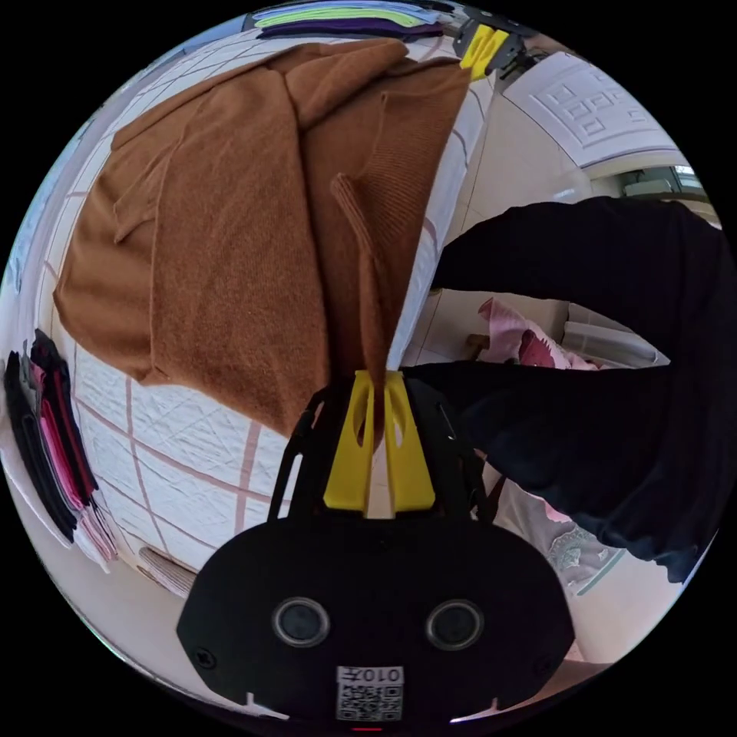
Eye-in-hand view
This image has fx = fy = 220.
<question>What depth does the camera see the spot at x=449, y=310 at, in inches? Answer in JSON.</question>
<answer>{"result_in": 34.0}</answer>
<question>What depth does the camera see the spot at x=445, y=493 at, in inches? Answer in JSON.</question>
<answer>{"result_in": 2.5}</answer>
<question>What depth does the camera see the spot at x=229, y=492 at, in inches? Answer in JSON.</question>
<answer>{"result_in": 8.9}</answer>
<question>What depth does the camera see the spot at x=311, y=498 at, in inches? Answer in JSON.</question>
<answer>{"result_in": 2.4}</answer>
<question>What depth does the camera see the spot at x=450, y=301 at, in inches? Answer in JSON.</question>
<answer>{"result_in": 33.6}</answer>
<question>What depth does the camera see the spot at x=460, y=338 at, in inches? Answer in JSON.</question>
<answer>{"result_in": 35.4}</answer>
